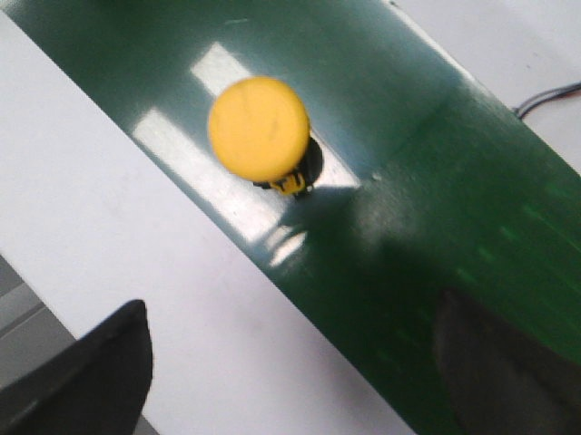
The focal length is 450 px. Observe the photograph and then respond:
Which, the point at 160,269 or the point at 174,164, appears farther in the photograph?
the point at 160,269

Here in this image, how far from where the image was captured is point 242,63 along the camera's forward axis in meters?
0.24

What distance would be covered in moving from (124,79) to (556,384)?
9.63 inches

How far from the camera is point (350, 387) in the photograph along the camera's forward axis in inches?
12.02

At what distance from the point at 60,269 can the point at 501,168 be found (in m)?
0.30

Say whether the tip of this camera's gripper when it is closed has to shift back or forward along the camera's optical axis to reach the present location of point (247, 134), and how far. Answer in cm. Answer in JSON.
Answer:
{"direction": "forward", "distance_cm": 3.3}

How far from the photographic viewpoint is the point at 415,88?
0.23 m

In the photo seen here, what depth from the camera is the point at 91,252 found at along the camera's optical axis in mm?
326

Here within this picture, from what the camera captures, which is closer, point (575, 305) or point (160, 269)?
point (575, 305)

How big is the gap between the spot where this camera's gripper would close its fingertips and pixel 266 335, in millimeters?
204

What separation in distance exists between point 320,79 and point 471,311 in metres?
0.17

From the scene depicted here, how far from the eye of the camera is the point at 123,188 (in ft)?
1.06

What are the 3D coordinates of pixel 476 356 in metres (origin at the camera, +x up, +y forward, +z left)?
(-0.031, 0.092, -0.038)

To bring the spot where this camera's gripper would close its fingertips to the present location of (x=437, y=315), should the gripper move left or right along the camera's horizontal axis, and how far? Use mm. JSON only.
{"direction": "right", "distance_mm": 35}

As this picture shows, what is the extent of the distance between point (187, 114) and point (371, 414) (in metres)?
0.23

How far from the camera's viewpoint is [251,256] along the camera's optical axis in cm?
24.2

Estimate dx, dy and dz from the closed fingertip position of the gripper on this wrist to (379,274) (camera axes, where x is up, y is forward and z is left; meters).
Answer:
(-0.003, 0.117, -0.045)

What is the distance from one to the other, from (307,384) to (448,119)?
0.20 m

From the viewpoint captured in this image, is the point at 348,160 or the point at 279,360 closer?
the point at 348,160

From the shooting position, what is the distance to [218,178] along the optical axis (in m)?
0.24

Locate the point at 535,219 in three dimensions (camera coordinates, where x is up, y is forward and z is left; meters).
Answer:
(-0.006, 0.224, -0.123)

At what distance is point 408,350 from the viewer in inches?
9.11

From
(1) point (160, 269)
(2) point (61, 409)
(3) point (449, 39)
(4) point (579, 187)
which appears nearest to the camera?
(2) point (61, 409)

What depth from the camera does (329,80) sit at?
0.776 feet

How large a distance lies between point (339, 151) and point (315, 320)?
9.0 centimetres

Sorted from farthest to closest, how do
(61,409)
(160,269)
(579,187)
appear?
(160,269) > (579,187) > (61,409)

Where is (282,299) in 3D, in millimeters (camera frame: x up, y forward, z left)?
(-64, 310, 4)
